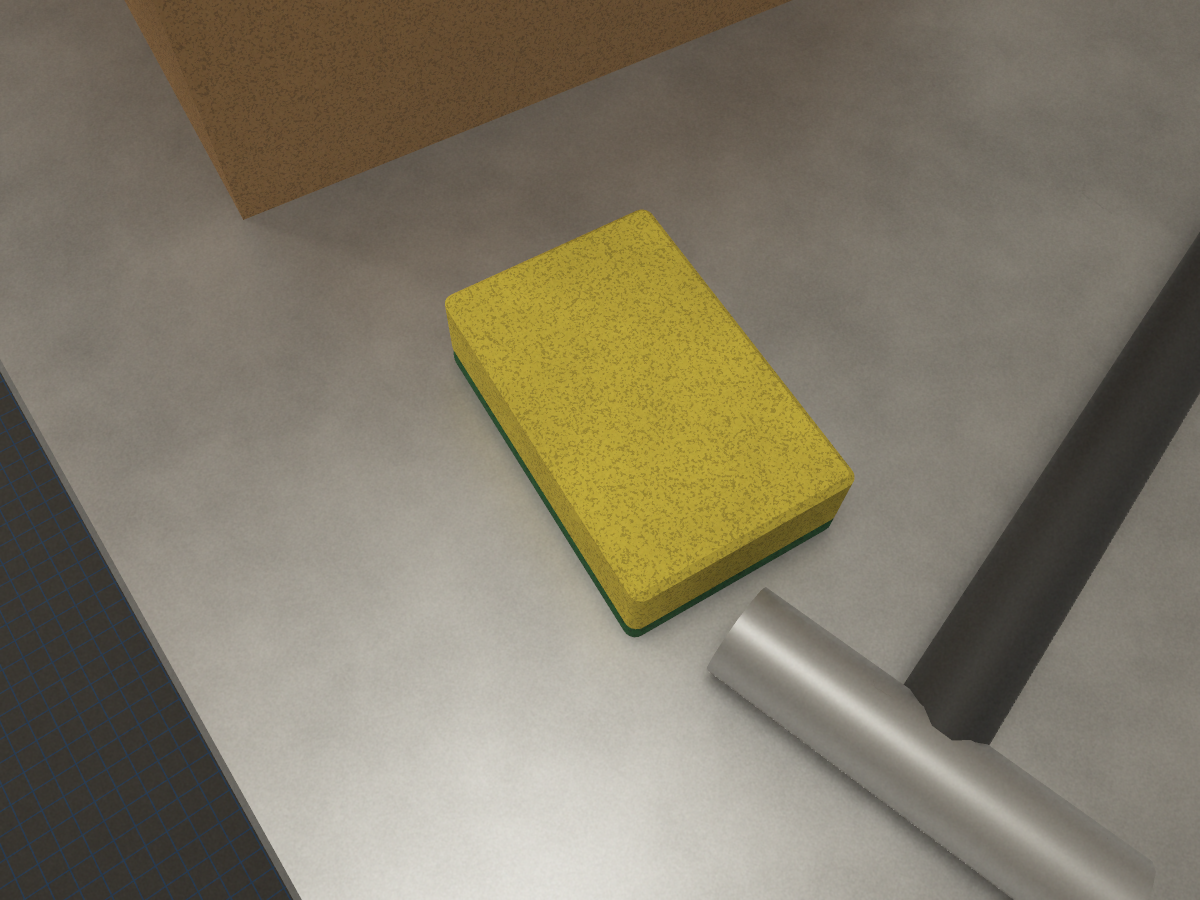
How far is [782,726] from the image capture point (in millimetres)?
273

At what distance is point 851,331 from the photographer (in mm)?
341

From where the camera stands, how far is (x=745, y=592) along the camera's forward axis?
0.299 meters

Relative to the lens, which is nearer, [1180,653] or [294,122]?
[1180,653]

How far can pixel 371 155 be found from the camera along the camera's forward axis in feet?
1.192

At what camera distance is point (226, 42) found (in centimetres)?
30.0

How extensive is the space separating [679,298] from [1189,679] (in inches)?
6.90

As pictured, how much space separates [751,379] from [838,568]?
60 mm

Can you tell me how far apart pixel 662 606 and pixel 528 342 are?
3.25 inches

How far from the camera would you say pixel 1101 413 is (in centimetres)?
30.4

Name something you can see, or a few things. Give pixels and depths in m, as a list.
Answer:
- sponge (644, 418): 0.288 m

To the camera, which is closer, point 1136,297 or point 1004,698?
point 1004,698

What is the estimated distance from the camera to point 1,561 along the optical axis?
103.5 centimetres

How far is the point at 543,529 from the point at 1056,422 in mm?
162

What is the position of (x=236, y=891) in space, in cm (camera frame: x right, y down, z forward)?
(-30.9, 37.5, 90.2)

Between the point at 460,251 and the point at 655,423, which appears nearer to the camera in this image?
the point at 655,423

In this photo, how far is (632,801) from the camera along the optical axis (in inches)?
10.71

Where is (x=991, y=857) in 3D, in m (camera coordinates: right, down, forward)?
(0.092, 0.095, 0.248)
